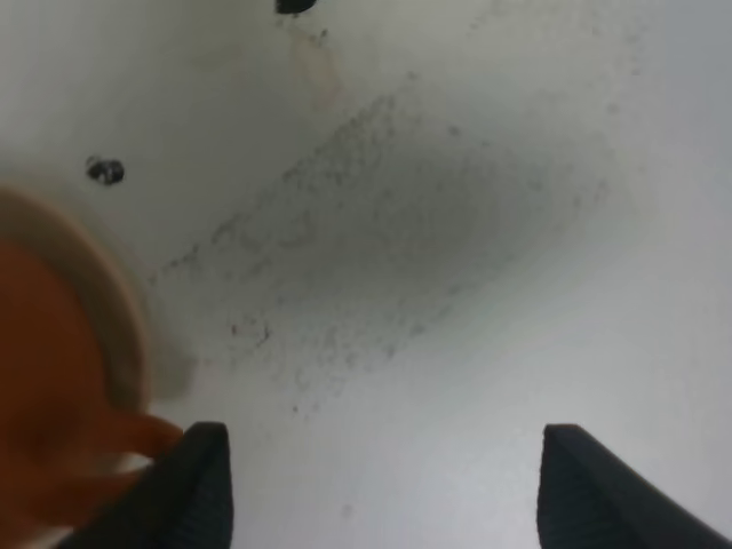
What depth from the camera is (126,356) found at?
19.9 centimetres

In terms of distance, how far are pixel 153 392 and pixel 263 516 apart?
48mm

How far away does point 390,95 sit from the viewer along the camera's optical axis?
19.8 cm

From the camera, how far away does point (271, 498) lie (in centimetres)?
20.5

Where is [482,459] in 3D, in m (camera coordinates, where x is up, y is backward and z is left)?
(-0.055, -0.204, -0.035)

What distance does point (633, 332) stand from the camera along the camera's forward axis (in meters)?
0.202

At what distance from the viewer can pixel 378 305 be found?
0.202 meters

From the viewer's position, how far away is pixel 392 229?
7.91 inches

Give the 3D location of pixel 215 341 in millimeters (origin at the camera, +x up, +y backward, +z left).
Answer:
(-21, -203, 43)

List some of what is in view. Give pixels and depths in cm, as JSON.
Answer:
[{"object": "brown teapot", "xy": [45, 367], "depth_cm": 17.1}]

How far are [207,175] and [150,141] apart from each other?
0.062ft

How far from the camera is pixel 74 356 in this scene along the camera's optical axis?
18.0 cm

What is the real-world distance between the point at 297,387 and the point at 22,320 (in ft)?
0.245

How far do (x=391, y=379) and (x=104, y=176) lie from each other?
0.101 m

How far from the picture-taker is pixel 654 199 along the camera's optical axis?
20.0 cm
